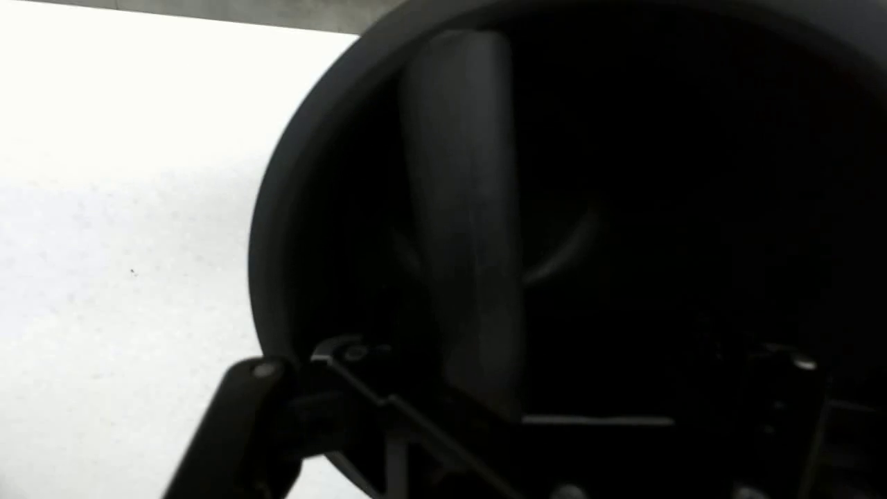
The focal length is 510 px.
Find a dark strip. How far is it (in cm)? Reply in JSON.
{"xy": [464, 172], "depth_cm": 11.6}
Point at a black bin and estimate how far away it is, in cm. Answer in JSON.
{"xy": [277, 208], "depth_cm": 13.4}
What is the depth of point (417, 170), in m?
0.121
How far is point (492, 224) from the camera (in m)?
0.122
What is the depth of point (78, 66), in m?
0.237
